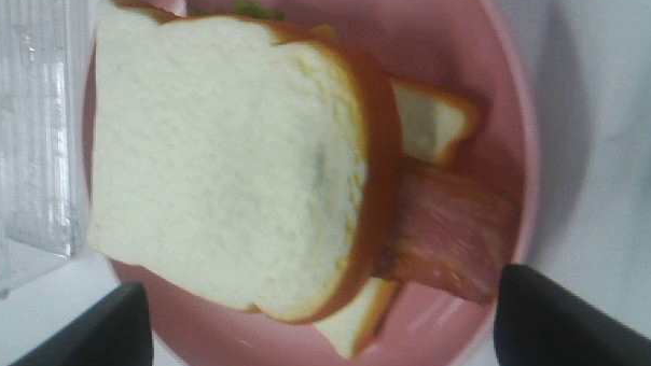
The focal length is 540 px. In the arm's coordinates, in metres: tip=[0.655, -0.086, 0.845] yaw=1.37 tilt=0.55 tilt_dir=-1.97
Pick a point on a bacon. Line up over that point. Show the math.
Bacon: pixel (453, 236)
Spot straight below the gripper: (415, 222)
Offset right in the image ≈ 0.012 m
Offset up in the image ≈ -0.004 m
Image right, in the arm's axes = (cos(yaw), sin(yaw)) = (cos(1.37), sin(1.37)) = (0.199, 0.980)
Image up, in the arm's axes = (-sin(yaw), cos(yaw)) = (-0.980, 0.199)
Move = offset right × image right + offset up × image up = 0.012 × (0.199, 0.980) + (-0.004) × (-0.980, 0.199) = (0.006, 0.011) m
New position = tip + move = (0.655, -0.086) + (0.006, 0.011) = (0.661, -0.075) m
Distance to move = √(0.006² + 0.011²) = 0.013 m
Lined up already (within 0.02 m)? 0.013 < 0.02, so yes
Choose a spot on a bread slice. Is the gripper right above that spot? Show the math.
Bread slice: pixel (246, 149)
Spot straight below the gripper: (415, 222)
Offset right in the image ≈ -0.051 m
Offset up in the image ≈ 0.023 m
Image right, in the arm's axes = (cos(yaw), sin(yaw)) = (cos(1.37), sin(1.37)) = (0.199, 0.980)
Image up, in the arm's axes = (-sin(yaw), cos(yaw)) = (-0.980, 0.199)
Move = offset right × image right + offset up × image up = -0.051 × (0.199, 0.980) + 0.023 × (-0.980, 0.199) = (-0.033, -0.045) m
New position = tip + move = (0.655, -0.086) + (-0.033, -0.045) = (0.622, -0.131) m
Distance to move = √((-0.033)² + (-0.045)²) = 0.056 m
Lined up (within 0.02 m)? 0.056 ≥ 0.02, so no
